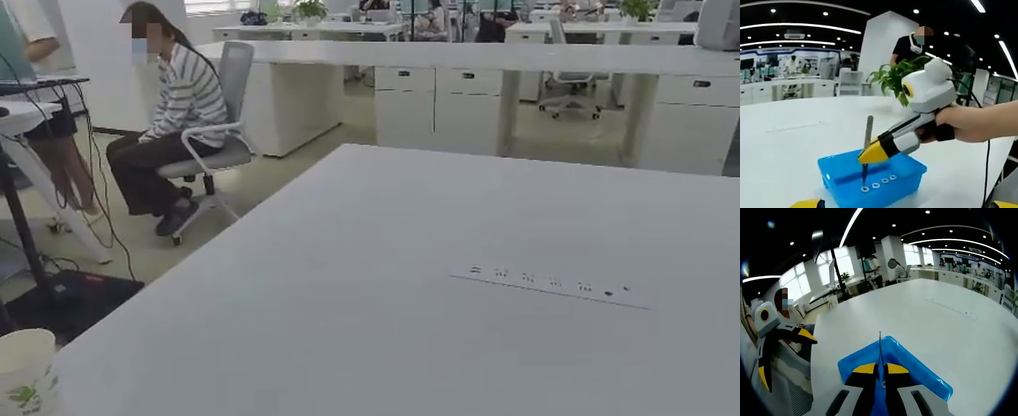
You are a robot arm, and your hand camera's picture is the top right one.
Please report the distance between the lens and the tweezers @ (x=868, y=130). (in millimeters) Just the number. 234
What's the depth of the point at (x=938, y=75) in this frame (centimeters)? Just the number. 20.7
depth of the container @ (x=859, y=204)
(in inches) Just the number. 6.7
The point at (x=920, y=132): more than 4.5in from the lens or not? Yes.
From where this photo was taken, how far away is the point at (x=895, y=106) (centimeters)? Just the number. 104.4
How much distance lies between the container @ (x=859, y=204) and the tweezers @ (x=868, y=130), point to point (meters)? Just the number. 0.112
